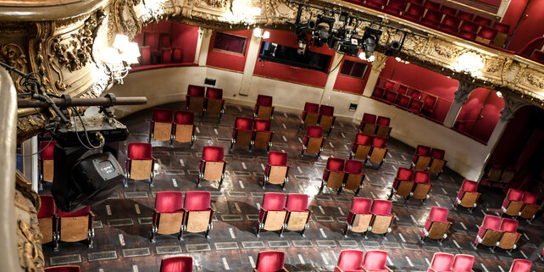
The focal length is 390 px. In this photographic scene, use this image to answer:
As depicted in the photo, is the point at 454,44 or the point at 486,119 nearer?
the point at 454,44

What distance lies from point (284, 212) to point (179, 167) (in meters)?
2.30

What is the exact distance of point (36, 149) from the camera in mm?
5041

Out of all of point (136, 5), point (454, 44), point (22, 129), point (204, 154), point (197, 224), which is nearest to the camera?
point (22, 129)

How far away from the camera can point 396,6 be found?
10089 millimetres

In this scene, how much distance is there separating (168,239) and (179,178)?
58.3 inches

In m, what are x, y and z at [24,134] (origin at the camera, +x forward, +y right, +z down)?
(2.43, -1.58, -0.01)

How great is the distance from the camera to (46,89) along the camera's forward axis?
8.42 ft

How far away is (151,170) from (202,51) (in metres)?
4.70

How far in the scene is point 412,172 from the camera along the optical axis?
27.0 feet

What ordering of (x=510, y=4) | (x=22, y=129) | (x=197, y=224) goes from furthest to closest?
(x=510, y=4)
(x=197, y=224)
(x=22, y=129)

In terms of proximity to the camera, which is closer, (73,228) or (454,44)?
(73,228)

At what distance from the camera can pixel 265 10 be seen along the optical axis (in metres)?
8.23

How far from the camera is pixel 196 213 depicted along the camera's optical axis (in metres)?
5.49

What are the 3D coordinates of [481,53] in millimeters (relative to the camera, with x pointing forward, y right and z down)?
(8676, 4603, -1811)

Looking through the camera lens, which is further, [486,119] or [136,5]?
[486,119]

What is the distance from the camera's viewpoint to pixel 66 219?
4712 millimetres

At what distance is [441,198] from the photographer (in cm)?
901

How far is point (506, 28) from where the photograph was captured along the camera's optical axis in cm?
1011

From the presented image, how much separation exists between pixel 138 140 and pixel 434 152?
23.0 ft

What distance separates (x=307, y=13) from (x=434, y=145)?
17.4 ft

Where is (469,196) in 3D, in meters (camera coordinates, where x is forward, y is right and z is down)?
(8.57, 4.26, 1.29)

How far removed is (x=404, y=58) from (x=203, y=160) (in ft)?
18.6
